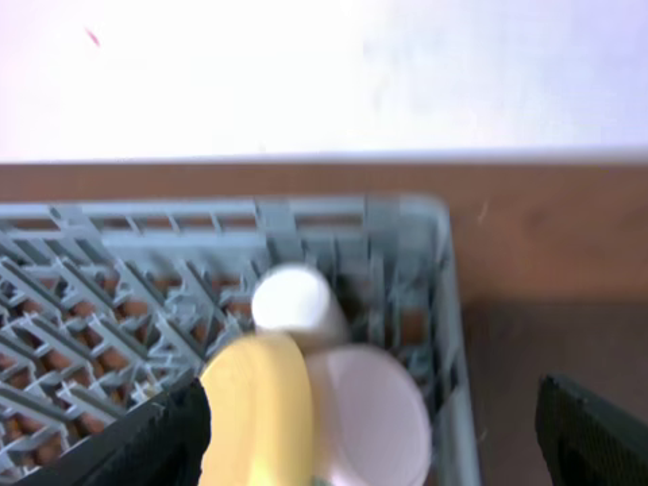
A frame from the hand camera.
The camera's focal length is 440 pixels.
how far do the fingers have to go forward to get to the small white bowl located at (x=370, y=412)
Answer in cm. No need to be exact. Answer in a sentence. -> The gripper's remaining advance to be level with the small white bowl located at (x=370, y=412) is 13 cm.
how far do the fingers have to go forward to get to the cream cup located at (x=296, y=300)
Answer in cm. No need to be exact. Answer in a sentence. -> The gripper's remaining advance to be level with the cream cup located at (x=296, y=300) is 19 cm.
how far do the fingers have to go forward to get to the dishwasher rack located at (x=336, y=213)
Answer in cm. No need to be exact. Answer in a sentence. -> The gripper's remaining advance to be level with the dishwasher rack located at (x=336, y=213) is 29 cm.
Left of the end effector or right of it, where's the dishwasher rack located at (x=336, y=213)? Answer in a sentence. -> Relative to my fingers, the dishwasher rack located at (x=336, y=213) is on my left.
